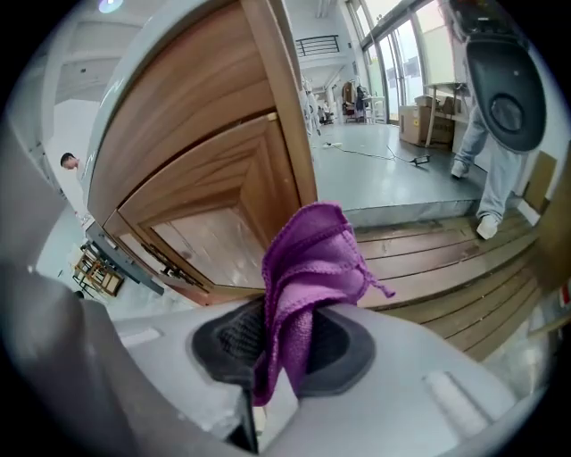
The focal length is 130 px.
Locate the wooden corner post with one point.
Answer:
(281, 99)

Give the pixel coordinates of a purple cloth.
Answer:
(308,269)

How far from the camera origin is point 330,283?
0.333ft

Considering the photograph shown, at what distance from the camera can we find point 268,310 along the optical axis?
99mm

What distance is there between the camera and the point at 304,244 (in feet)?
0.364

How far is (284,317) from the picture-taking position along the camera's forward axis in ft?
0.287
